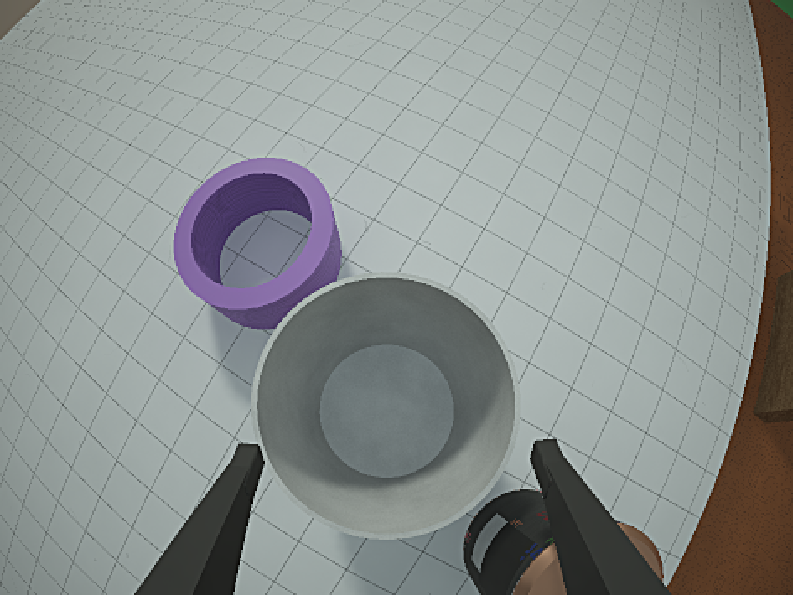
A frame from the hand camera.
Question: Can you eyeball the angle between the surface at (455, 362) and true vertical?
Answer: 11°

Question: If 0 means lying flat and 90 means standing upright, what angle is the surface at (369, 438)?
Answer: 0°

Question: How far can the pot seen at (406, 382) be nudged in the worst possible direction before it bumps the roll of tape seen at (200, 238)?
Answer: 27 mm

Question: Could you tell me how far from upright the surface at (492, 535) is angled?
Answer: 0°

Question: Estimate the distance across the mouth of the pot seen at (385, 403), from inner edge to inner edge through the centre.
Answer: 106 mm

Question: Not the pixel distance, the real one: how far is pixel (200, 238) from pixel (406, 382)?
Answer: 159 mm

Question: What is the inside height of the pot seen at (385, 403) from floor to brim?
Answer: 88 mm

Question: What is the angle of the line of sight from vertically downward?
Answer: 18°

